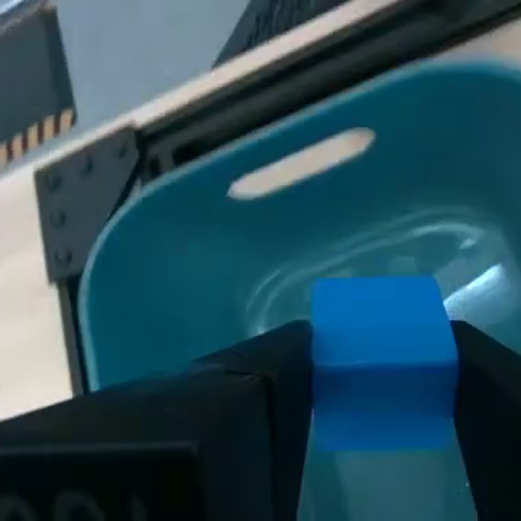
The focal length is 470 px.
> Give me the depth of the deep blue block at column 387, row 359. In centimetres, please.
It's roughly 9.4cm from the lens.
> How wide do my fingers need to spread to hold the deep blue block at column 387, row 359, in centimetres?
2.8cm, roughly.
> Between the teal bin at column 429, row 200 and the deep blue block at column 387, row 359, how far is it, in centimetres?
They're about 10.6cm apart.
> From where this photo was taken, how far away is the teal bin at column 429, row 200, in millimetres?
The teal bin at column 429, row 200 sits about 186mm away.
